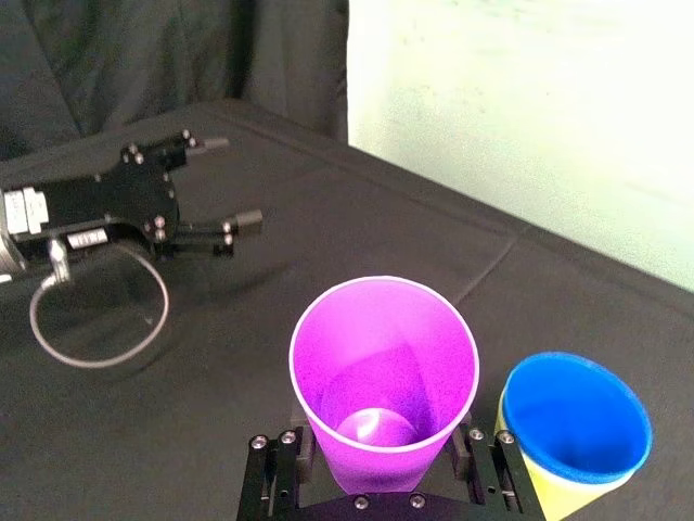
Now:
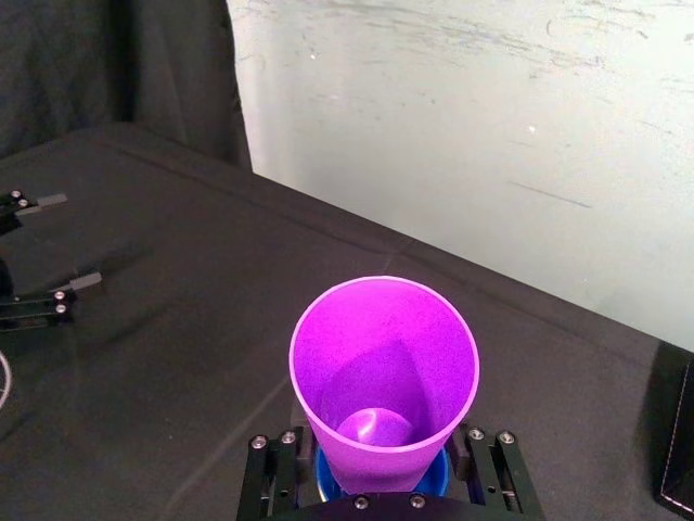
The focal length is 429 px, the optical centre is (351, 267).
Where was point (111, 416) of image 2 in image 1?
[249, 355]
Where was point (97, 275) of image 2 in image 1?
[258, 212]
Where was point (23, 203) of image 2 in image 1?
[192, 142]
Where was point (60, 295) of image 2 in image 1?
[227, 228]
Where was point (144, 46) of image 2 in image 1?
[262, 28]
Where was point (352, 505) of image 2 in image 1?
on the gripper
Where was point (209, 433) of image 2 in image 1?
hidden
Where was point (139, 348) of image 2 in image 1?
[270, 299]
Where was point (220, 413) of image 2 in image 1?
hidden
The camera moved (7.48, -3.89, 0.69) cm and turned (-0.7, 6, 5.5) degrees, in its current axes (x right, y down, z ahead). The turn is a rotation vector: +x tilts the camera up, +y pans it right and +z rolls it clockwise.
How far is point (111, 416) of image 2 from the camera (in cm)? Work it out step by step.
Same point in image 1: (249, 355)
Lens distortion: small
Without the rotation = (249, 355) rotated by (0.7, -6, -5.5) degrees = (210, 364)
Shift in x = 210 - 111 = 99 px
Pixels from centre = 210 - 351 = -141 px
Depth = (focal length * move right - pixels from centre * move ahead) / shift = (429 * 7.48 - (-141) * 0.69) / 99 = (3208.92 - (-97.29)) / 99 = 3306.21 / 99 = 33.4 cm
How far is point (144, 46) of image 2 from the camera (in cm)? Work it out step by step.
Same point in image 1: (262, 28)
Lens distortion: small
Without the rotation = (262, 28) rotated by (0.7, -6, -5.5) degrees = (189, 26)
Shift in x = 189 - 144 = 45 px
Pixels from centre = 189 - 351 = -162 px
Depth = (focal length * move right - pixels from centre * move ahead) / shift = (429 * 7.48 - (-162) * 0.69) / 45 = (3208.92 - (-111.78)) / 45 = 3320.7 / 45 = 73.8 cm
